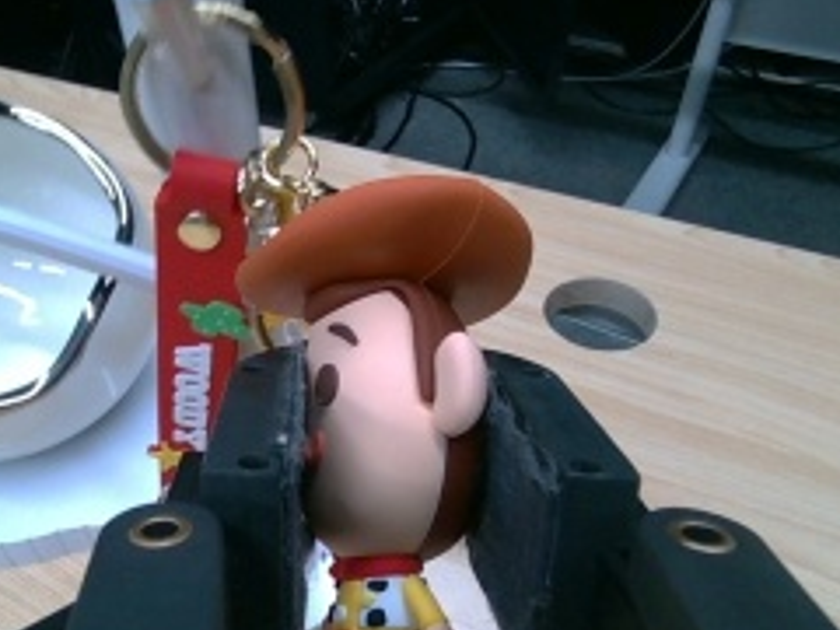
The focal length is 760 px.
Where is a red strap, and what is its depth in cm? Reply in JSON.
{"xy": [197, 253], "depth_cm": 14.1}
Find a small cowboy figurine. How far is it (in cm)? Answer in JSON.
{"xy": [400, 260], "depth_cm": 10.2}
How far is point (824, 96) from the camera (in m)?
1.662
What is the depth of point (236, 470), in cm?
7.8
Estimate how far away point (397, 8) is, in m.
1.687
